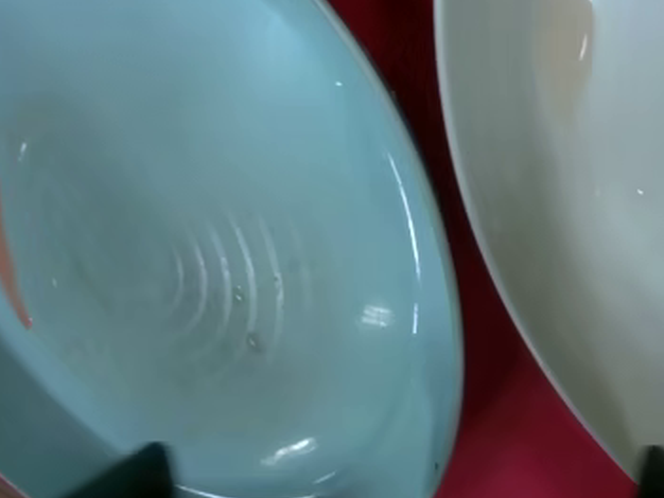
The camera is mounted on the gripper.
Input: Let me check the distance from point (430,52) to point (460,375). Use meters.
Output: 0.063 m.
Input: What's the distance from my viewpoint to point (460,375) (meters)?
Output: 0.121 m.
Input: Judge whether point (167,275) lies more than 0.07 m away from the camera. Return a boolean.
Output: True
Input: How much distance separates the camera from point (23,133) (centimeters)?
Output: 16.6 cm.
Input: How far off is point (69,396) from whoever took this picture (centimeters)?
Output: 20.4 cm.
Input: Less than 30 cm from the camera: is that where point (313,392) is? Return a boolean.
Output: True
